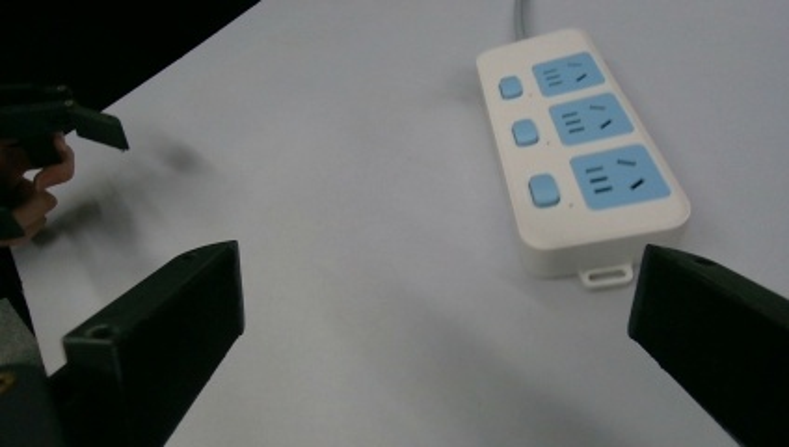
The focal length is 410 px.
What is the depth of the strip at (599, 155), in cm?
19.2
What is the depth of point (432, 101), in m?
0.30
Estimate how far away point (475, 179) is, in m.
0.25
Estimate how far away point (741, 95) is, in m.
0.23
